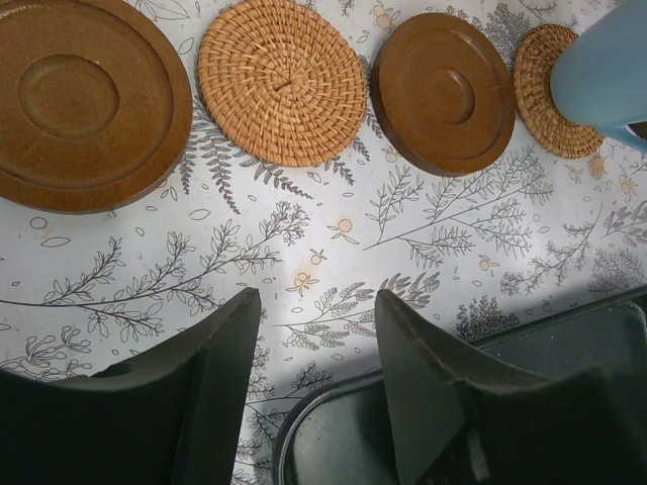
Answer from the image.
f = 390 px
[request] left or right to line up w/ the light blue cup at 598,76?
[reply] Right
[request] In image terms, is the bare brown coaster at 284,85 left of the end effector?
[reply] Yes
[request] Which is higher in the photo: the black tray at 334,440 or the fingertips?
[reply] The fingertips
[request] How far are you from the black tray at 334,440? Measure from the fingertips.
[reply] About 115 mm
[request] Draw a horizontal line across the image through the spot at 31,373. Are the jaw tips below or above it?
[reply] Above
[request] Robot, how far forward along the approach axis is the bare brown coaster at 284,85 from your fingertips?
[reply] About 131 mm
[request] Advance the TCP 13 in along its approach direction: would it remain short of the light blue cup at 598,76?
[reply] No
